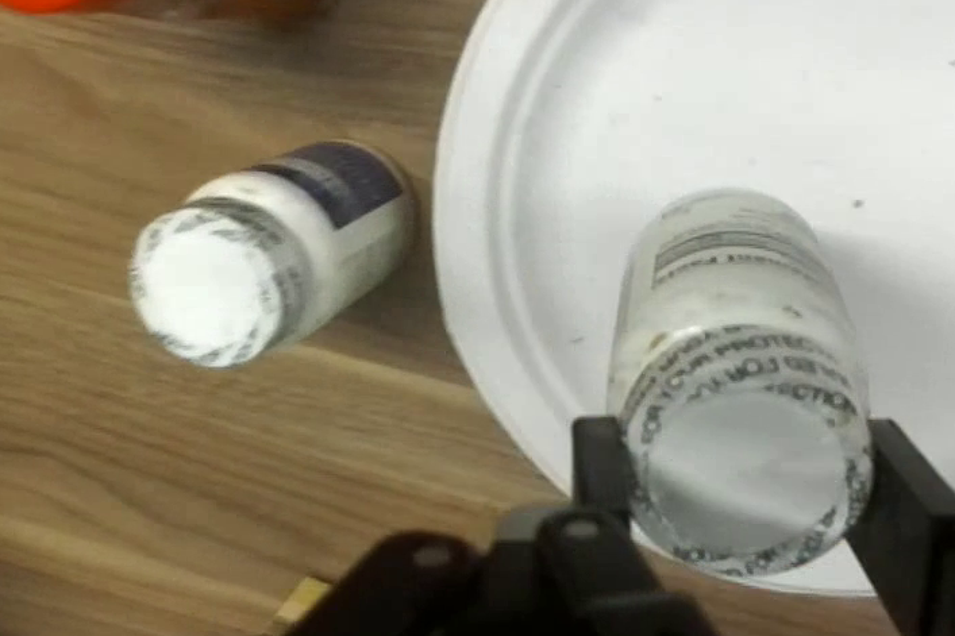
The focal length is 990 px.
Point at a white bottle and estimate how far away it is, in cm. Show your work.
Position in the image: (736, 376)
Opposite edges: (611, 411), (859, 357)
Apparent span = √((859 - 611)² + (411 - 357)²) = 254 px
Physical span ≈ 4.2 cm
Depth = focal length × physical span / apparent span = 990 × 4.2 / 254 = 16.4 cm
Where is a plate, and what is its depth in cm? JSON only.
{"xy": [952, 45], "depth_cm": 25.4}
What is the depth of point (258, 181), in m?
0.248
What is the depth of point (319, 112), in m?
0.303
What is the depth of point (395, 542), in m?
0.121
